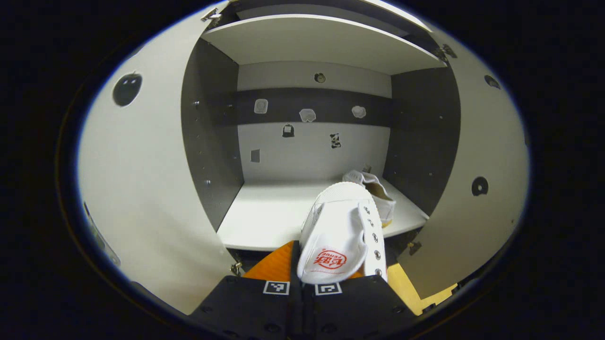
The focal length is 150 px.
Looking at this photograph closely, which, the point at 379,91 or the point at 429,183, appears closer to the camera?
the point at 429,183

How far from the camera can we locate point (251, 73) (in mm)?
321

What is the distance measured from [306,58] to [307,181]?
42.6cm

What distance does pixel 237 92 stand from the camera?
13.30 inches

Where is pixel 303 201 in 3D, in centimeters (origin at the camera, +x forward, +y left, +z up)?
(36.6, -0.4, -8.8)

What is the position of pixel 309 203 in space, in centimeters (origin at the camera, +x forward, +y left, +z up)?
(36.0, -2.0, -9.2)

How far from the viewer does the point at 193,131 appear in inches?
6.98

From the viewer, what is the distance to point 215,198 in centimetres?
25.8

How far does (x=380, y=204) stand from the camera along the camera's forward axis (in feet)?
0.800

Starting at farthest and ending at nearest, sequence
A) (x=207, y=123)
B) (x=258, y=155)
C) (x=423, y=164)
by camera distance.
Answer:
(x=258, y=155) > (x=423, y=164) > (x=207, y=123)

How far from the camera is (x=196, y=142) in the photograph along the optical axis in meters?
0.191

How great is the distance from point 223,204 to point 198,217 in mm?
123

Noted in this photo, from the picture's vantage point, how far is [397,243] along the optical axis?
0.345 meters

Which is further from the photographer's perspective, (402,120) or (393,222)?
(402,120)

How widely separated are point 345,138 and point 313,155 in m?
0.114

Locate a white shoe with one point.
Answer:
(341, 233)

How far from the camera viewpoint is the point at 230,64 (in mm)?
247

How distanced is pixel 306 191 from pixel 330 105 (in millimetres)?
287
